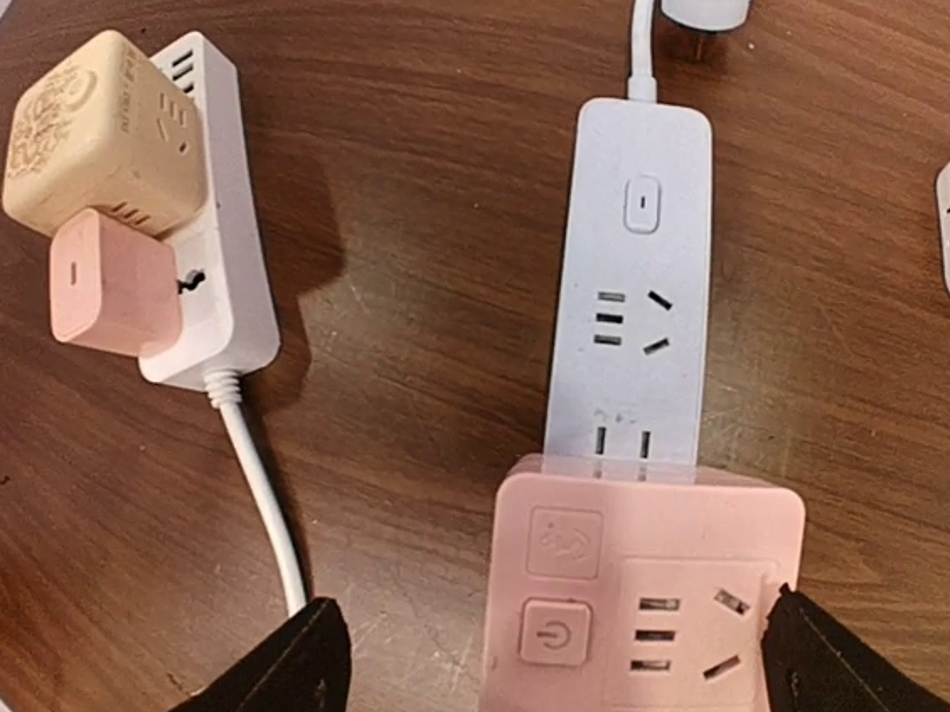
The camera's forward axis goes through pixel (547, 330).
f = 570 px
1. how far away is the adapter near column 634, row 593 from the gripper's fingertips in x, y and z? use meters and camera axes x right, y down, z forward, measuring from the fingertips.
[0.014, -0.007, 0.003]
